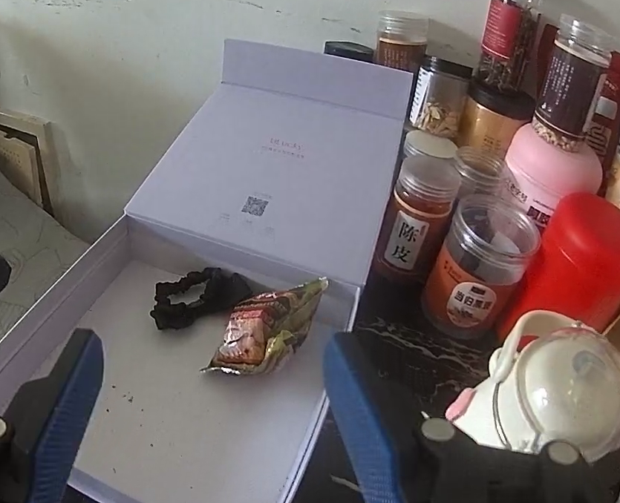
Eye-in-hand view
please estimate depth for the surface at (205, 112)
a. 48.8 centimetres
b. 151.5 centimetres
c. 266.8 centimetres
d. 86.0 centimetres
a. 48.8 centimetres
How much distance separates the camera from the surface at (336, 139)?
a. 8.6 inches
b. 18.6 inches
b. 18.6 inches
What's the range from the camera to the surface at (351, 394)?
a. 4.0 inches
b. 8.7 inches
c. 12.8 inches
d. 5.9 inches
a. 4.0 inches
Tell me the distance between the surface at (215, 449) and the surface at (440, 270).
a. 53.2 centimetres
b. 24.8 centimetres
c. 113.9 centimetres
b. 24.8 centimetres
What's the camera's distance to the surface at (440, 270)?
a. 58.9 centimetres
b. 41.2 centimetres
b. 41.2 centimetres
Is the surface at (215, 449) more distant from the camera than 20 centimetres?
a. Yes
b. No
a. Yes
